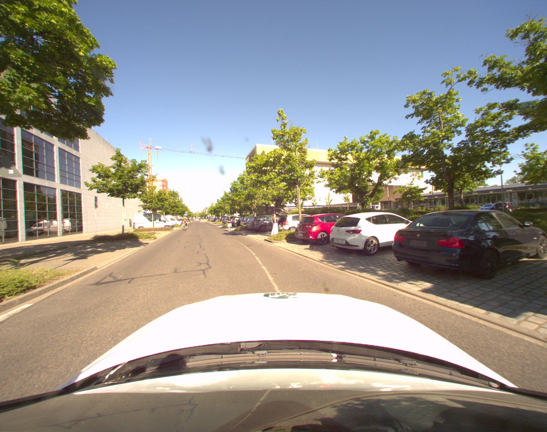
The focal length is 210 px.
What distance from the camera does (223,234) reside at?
1885 cm

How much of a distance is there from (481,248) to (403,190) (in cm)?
3341

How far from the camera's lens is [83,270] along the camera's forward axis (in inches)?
268

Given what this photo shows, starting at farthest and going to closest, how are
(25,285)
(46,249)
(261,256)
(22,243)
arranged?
(22,243)
(46,249)
(261,256)
(25,285)

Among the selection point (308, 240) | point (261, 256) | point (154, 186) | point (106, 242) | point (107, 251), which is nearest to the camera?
point (261, 256)

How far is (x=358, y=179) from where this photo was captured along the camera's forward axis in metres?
19.5

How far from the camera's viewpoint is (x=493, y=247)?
4.34m

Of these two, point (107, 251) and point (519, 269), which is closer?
point (519, 269)

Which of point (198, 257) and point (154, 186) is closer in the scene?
point (198, 257)

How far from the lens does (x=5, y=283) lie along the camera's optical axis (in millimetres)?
4339

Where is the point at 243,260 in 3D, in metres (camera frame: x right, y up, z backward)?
(-1.06, -1.56, -7.42)

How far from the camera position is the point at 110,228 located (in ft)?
121

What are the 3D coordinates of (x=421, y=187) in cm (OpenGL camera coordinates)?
(2378, 458, -3267)

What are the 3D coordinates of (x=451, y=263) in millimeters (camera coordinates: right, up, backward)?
(3653, -961, -4173)

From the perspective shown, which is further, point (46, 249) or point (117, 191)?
point (117, 191)

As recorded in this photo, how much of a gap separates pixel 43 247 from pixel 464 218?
21.2 meters

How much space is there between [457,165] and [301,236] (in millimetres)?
10777

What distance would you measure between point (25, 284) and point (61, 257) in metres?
7.35

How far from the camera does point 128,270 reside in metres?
6.79

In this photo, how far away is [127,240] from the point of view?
16.4 metres

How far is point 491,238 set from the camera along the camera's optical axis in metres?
4.33

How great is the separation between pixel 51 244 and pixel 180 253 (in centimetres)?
1349

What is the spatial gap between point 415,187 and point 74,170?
4795 cm
